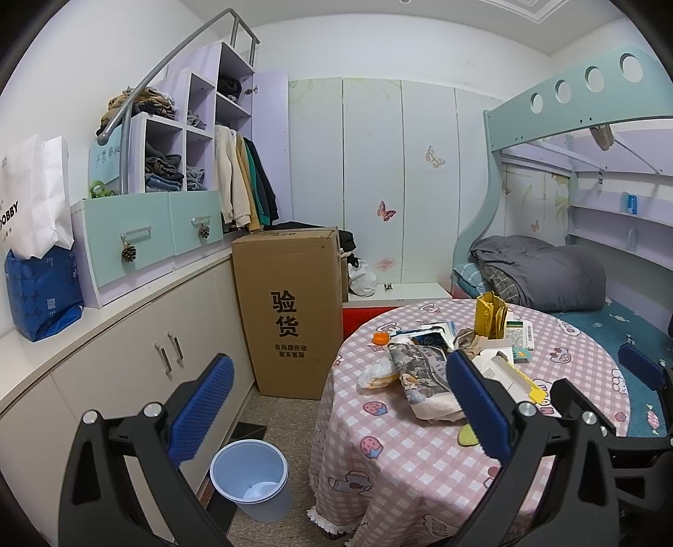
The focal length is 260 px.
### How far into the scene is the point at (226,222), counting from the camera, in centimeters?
113

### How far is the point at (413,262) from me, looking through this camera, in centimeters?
173

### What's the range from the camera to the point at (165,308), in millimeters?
643

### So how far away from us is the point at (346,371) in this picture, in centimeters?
39

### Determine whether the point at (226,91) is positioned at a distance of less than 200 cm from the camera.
yes

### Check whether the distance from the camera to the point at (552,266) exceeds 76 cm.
yes

